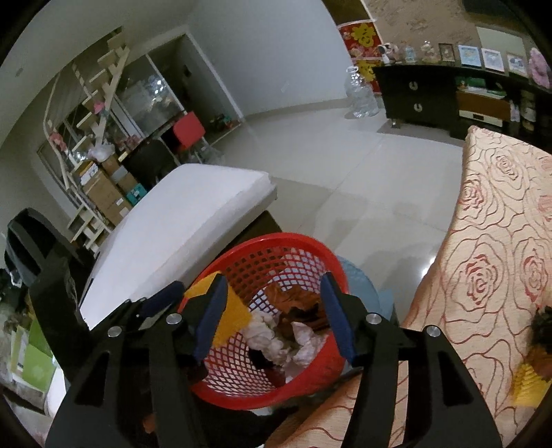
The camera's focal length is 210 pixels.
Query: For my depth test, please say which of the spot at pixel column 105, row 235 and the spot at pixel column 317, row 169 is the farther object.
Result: spot at pixel column 105, row 235
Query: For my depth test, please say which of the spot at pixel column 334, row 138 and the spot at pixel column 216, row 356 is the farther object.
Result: spot at pixel column 334, row 138
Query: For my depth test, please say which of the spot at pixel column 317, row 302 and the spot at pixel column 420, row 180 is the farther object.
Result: spot at pixel column 420, row 180
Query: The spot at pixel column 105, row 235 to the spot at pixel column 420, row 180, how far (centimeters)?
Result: 285
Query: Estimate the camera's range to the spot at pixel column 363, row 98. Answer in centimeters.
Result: 136
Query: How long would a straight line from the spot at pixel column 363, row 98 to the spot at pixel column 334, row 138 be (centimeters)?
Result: 47
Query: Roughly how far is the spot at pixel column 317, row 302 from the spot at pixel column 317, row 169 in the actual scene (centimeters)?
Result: 110
